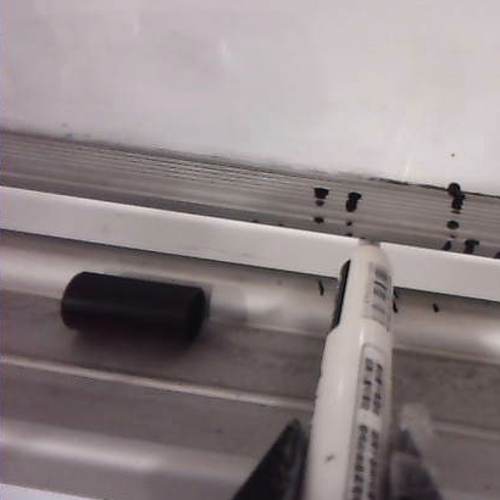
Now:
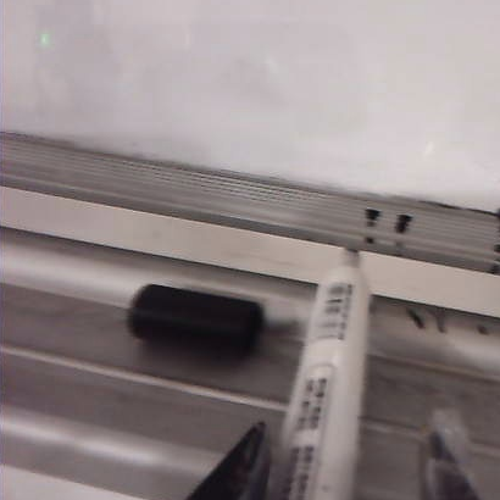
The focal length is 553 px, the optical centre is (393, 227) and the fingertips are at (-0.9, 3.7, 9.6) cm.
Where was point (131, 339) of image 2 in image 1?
[65, 331]
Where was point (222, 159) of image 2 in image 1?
[163, 139]
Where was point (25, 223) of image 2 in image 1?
out of view
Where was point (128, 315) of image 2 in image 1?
[61, 305]
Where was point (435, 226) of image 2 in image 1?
[386, 203]
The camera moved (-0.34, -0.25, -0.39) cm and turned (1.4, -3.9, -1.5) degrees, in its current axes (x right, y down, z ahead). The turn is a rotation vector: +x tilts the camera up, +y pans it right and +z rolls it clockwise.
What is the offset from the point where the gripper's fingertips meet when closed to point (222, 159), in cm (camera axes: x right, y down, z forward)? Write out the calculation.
Match in image 1: (163, 139)
Lens distortion: small, but there's too little parallax to triangulate reliably
Estimated depth ≈ 16.1 cm
Right of the camera = (x - centre x) × depth / focal length = (222 - 393) × 16.1 / 553 = -5.0 cm
Down from the camera = (y - centre y) × depth / focal length = (159 - 227) × 16.1 / 553 = -2.0 cm
From the fingertips = (right, down, depth) - fingertips = (-5.0, -2.0, 16.1) - (-0.9, 3.7, 9.6) = (-4.1, -5.7, 6.5) cm
Between the fingers? no
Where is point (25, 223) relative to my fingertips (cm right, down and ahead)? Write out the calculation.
Match in image 1: out of view, so can't triangulate
Estimated depth ≈ 17.7 cm
Right of the camera = (x - centre x) × depth / focal length = (25 - 393) × 17.7 / 553 = -11.8 cm
Down from the camera = (y - centre y) × depth / focal length = (223 - 227) × 17.7 / 553 = -0.1 cm
From the fingertips = (right, down, depth) - fingertips = (-11.8, -0.1, 17.7) - (-0.9, 3.7, 9.6) = (-10.9, -3.8, 8.1) cm
Between the fingers? no
